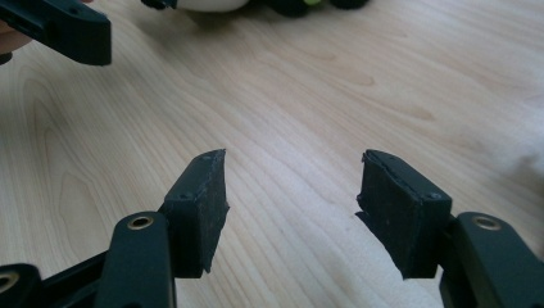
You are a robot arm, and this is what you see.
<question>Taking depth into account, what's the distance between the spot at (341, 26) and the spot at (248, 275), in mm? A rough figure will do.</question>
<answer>It comes to 227 mm.</answer>
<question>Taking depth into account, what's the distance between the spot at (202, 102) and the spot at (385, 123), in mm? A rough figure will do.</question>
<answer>It comes to 142 mm.</answer>
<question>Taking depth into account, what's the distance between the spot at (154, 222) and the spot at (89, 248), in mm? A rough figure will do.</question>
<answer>It comes to 146 mm.</answer>
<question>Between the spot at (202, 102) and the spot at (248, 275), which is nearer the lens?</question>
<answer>The spot at (248, 275), it seems.</answer>
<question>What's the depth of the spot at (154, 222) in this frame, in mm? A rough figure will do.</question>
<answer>It's 62 mm away.</answer>
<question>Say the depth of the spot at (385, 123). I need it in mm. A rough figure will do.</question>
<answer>The depth is 192 mm.</answer>
